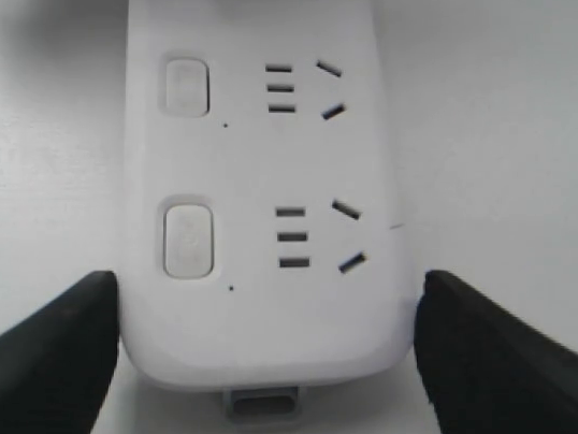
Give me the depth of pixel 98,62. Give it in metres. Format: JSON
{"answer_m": 0.17}
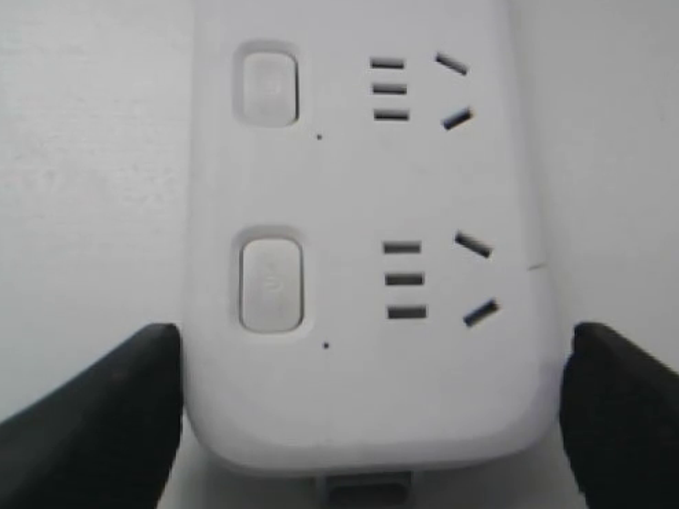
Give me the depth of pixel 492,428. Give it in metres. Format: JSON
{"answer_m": 0.12}
